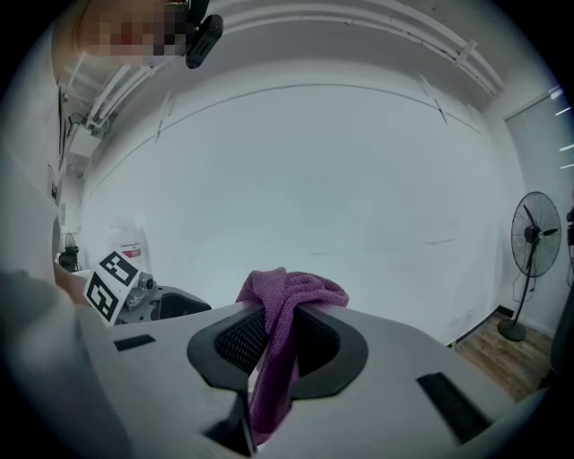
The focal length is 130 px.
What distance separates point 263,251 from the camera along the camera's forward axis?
686 mm

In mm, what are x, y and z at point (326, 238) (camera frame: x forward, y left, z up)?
(659, -199, -48)

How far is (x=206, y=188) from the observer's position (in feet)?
2.306

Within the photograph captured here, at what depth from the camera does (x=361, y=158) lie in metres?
0.630

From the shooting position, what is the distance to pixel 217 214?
0.703 m

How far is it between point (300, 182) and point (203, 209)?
22.32 inches

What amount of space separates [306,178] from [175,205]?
833 mm

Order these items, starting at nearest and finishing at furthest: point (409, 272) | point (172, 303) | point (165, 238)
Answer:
point (172, 303) < point (409, 272) < point (165, 238)

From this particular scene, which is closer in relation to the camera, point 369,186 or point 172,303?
point 172,303

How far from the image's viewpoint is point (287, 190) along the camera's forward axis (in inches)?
26.29

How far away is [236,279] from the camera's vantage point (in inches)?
27.53

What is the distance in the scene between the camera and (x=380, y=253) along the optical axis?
627mm

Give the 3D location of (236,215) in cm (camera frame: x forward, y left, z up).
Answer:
(69.3, 26.9, 7.3)

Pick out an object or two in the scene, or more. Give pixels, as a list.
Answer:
- cloth (277,345)

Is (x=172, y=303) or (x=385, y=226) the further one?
(x=385, y=226)

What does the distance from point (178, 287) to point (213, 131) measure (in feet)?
3.457

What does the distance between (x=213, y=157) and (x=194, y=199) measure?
27.6 cm

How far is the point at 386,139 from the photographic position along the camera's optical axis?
0.609 m
